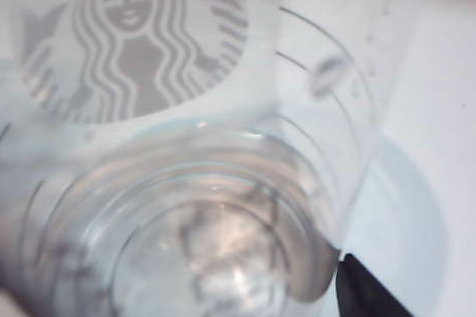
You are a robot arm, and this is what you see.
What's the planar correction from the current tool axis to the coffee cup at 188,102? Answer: The alignment correction needed for the coffee cup at 188,102 in the gripper's own frame is 1 cm to the left and 4 cm down.
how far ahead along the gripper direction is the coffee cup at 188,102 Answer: To be level with the coffee cup at 188,102, the gripper must still advance 12 cm.
